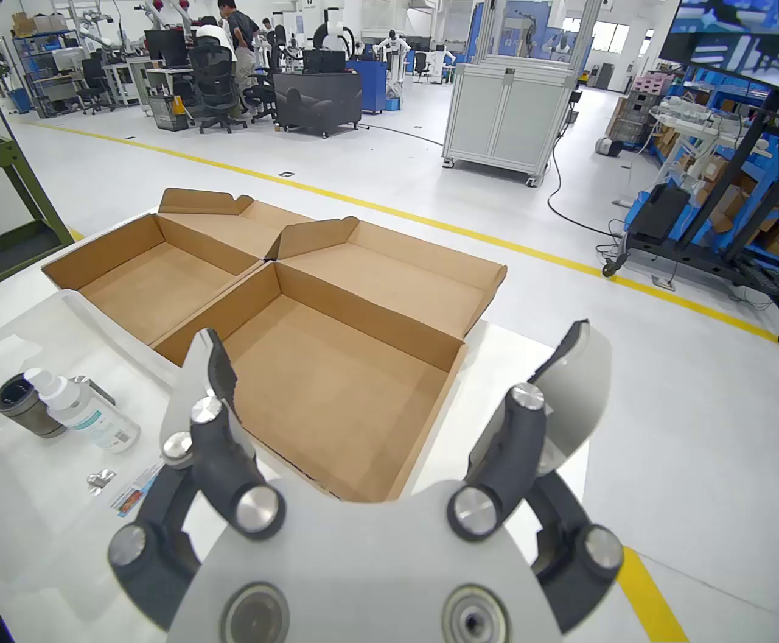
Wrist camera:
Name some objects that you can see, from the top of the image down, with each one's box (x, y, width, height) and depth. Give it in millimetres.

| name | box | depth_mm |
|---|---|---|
| black computer monitor | [145, 30, 43, 37] | 3238 |
| black office chair | [189, 43, 58, 90] | 3193 |
| black office chair | [413, 52, 17, 30] | 5052 |
| black office chair | [77, 57, 39, 58] | 3876 |
| blue cabinet | [346, 60, 41, 53] | 3482 |
| black office chair | [243, 68, 33, 56] | 3573 |
| open brown cardboard box | [43, 188, 268, 158] | 528 |
| open brown cardboard box | [156, 217, 350, 284] | 421 |
| white spray bottle | [24, 368, 117, 85] | 259 |

